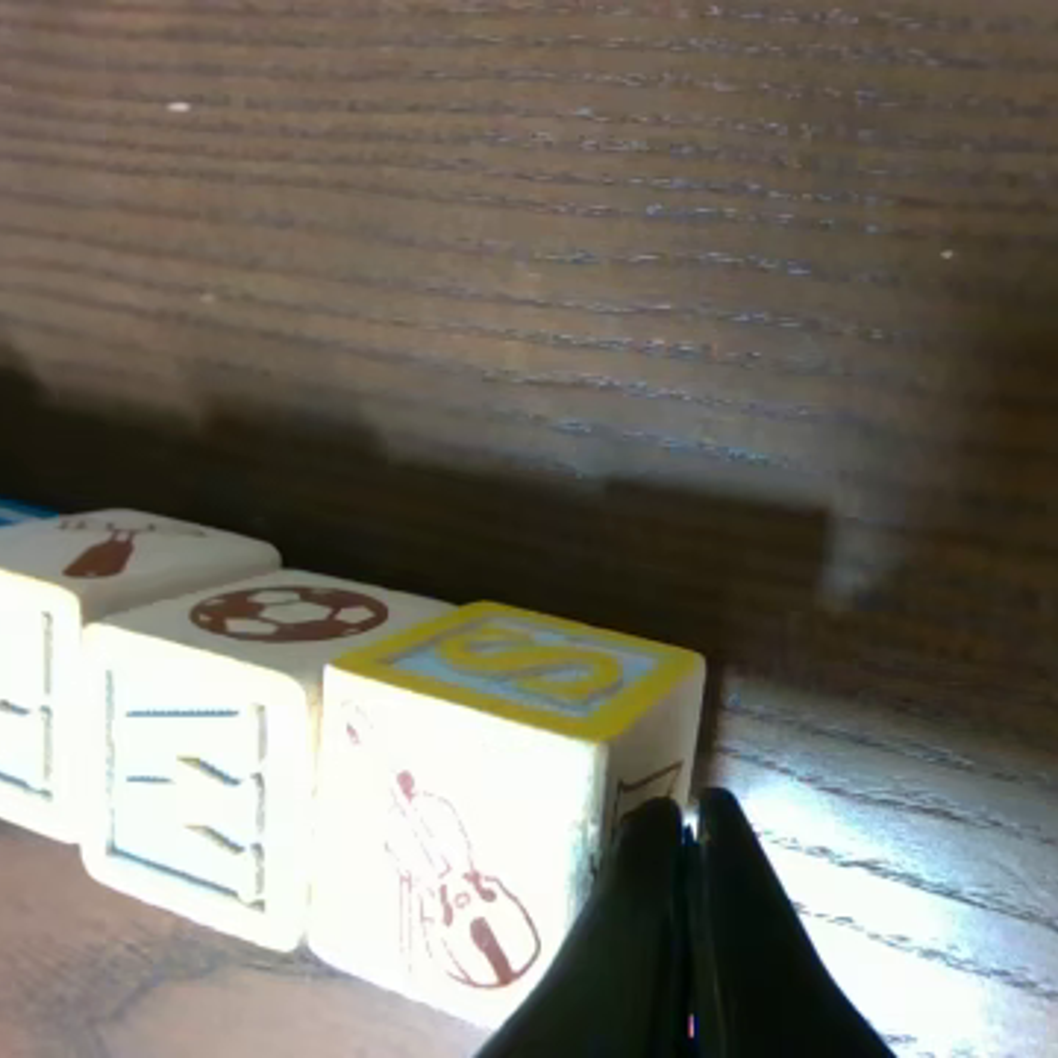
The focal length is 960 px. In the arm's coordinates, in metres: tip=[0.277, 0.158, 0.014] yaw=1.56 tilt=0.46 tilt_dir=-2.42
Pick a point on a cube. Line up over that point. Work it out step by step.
Cube: pixel (509, 718)
Where the gripper would land: (724, 787)
Gap right in the image ≈ -0.008 m
Gap up in the image ≈ 0.019 m
Image right, in the arm's axes = (cos(yaw), sin(yaw)) = (cos(1.56), sin(1.56)) = (0.011, 1.000)
Image up, in the arm's axes = (-sin(yaw), cos(yaw)) = (-1.000, 0.011)
Move = gap right * image right + gap up * image up = -0.008 * (0.011, 1.000) + 0.019 * (-1.000, 0.011) = (-0.019, -0.008) m
Goal = tip + move = (0.277, 0.158) + (-0.019, -0.008) = (0.258, 0.150) m
Distance to move = sqrt((-0.019)^2 + (-0.008)^2) = 0.021 m
Lined up before the move (within 0.02 m)? 0.021 >= 0.02, so no
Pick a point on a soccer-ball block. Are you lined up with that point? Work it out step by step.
Soccer-ball block: pixel (210, 659)
Where the gripper would land: (724, 787)
Gap right in the image ≈ -0.040 m
Gap up in the image ≈ 0.023 m
Image right, in the arm's axes = (cos(yaw), sin(yaw)) = (cos(1.56), sin(1.56)) = (0.011, 1.000)
Image up, in the arm's axes = (-sin(yaw), cos(yaw)) = (-1.000, 0.011)
Move = gap right * image right + gap up * image up = -0.040 * (0.011, 1.000) + 0.023 * (-1.000, 0.011) = (-0.023, -0.040) m
Goal = tip + move = (0.277, 0.158) + (-0.023, -0.040) = (0.254, 0.118) m
Distance to move = sqrt((-0.023)^2 + (-0.040)^2) = 0.046 m
Lined up (within 0.02 m)? 0.046 >= 0.02, so no
